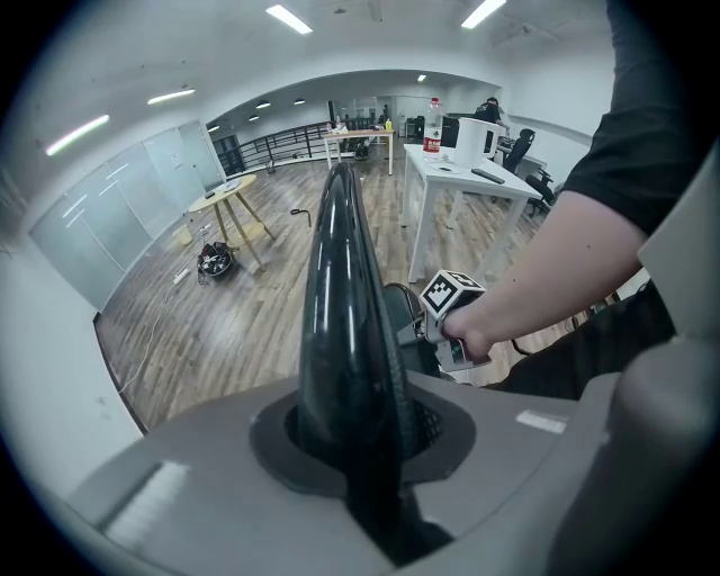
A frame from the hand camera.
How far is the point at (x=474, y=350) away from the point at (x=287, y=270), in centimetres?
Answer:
Approximately 140.3cm.
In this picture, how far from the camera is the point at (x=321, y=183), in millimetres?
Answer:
Approximately 2623mm.
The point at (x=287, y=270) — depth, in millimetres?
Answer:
Approximately 1370mm.
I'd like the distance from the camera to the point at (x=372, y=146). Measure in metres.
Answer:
Approximately 4.761m.
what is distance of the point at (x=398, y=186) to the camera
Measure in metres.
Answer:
Approximately 2.313m.
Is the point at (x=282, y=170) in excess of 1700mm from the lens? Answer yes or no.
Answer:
Yes.
